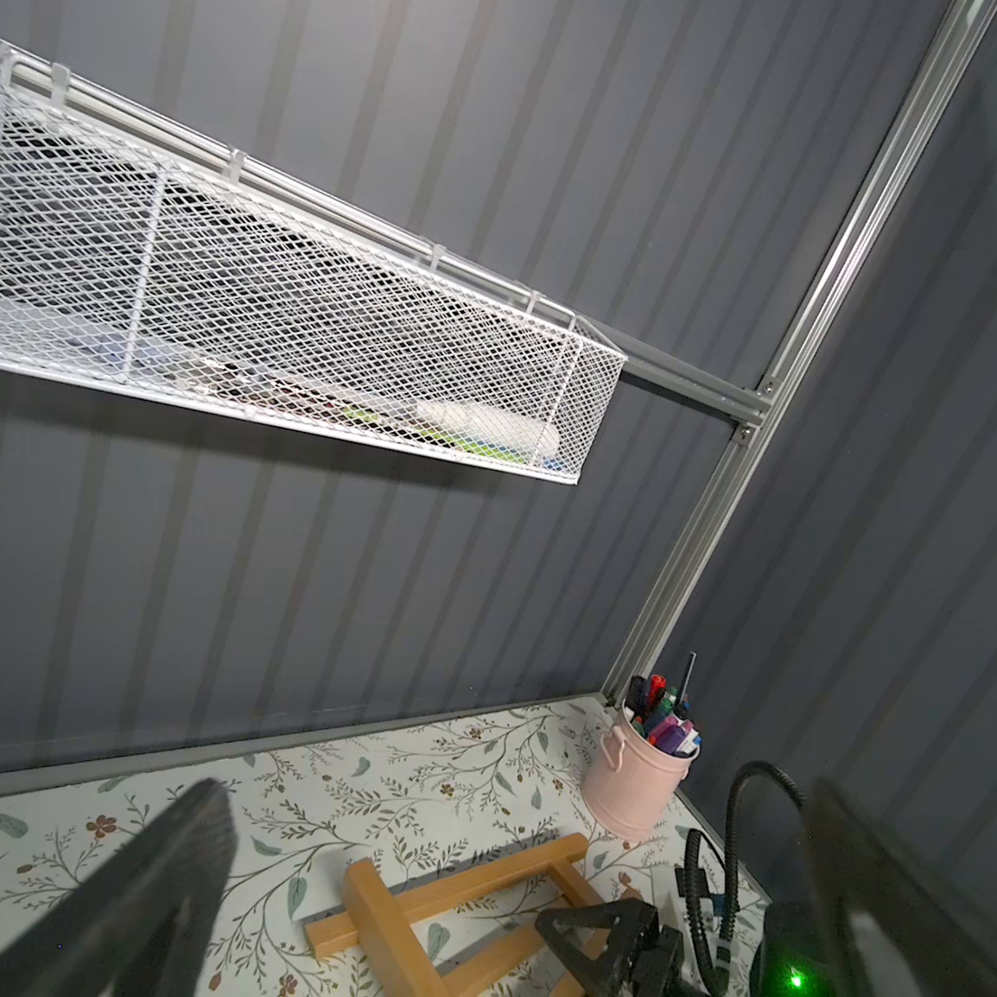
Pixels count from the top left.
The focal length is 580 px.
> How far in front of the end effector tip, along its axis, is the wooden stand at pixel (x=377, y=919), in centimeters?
Roughly 17.2 cm.
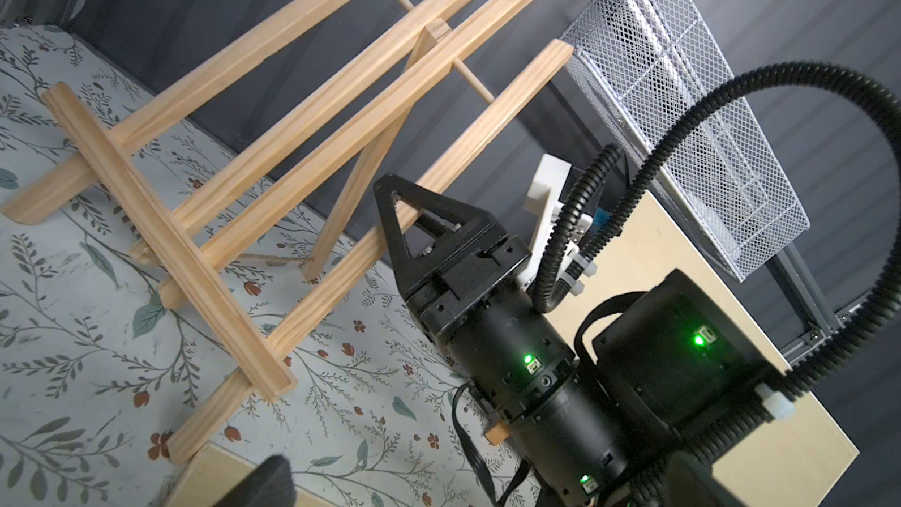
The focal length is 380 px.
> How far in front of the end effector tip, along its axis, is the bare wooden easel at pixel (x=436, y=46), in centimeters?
Roughly 21.0 cm.
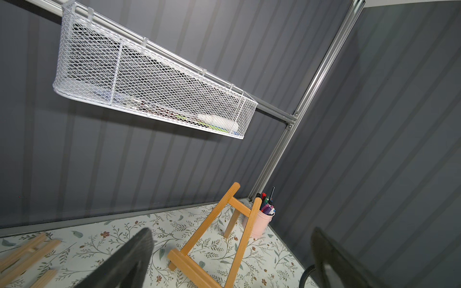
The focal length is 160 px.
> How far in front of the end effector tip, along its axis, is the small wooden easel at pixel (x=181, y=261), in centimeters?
Roughly 17.0 cm.
